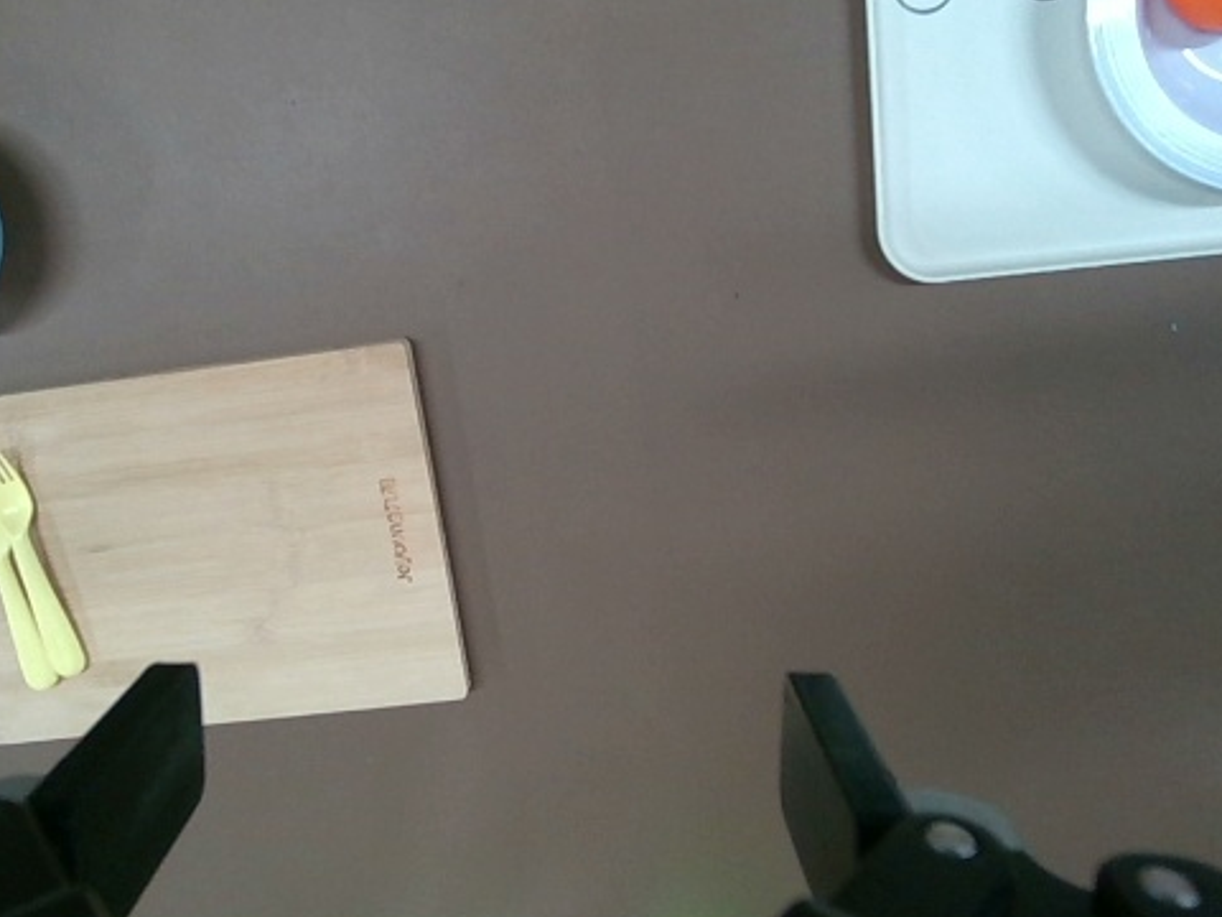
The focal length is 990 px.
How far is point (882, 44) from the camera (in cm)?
56.6
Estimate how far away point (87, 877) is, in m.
0.12
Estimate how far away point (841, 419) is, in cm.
60.9
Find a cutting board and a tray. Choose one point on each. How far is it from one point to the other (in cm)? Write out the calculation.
Cutting board: at (238, 523), depth ≈ 62.6 cm
Tray: at (1009, 166), depth ≈ 57.4 cm
Offset in the image plane ≈ 51.5 cm
Depth offset = 62.6 − 57.4 = 5.2 cm
Distance = √(offset in the image plane² + depth offset²) = √(51.5² + 5.2²) = 51.8 cm
